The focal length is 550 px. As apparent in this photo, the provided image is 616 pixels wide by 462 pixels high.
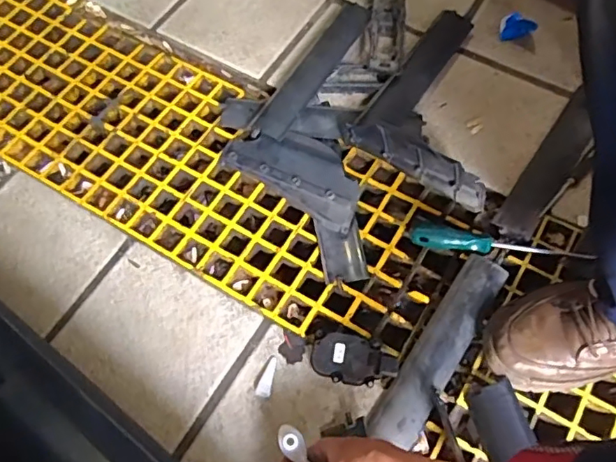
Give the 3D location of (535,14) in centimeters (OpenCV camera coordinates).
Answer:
(35.8, -34.2, 86.3)

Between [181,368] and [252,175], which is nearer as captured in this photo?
[181,368]

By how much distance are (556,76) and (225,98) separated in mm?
495

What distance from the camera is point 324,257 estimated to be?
0.680 metres

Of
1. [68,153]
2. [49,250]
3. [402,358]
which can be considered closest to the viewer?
[402,358]

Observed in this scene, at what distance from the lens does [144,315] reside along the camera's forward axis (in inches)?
25.97

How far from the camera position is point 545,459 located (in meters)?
0.351

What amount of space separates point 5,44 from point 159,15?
0.249 meters

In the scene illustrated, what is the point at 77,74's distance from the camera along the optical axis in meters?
0.854

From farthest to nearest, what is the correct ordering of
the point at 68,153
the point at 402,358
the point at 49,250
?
the point at 68,153 > the point at 49,250 > the point at 402,358

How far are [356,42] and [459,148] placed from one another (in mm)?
231

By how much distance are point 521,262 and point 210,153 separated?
43.6 cm

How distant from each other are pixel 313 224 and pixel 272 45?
12.79 inches

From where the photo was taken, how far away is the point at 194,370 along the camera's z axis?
2.053 ft

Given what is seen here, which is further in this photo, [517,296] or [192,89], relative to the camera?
[192,89]

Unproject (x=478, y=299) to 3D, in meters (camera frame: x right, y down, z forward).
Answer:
(0.200, 0.080, 0.644)

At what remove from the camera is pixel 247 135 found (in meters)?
0.772

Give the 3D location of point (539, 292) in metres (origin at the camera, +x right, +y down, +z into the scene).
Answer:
(0.262, 0.070, 0.619)

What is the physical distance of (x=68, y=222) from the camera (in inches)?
28.33

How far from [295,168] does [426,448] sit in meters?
0.374

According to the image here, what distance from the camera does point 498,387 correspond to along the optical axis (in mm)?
580

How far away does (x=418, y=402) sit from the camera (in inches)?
23.54

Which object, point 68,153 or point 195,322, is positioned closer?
point 195,322
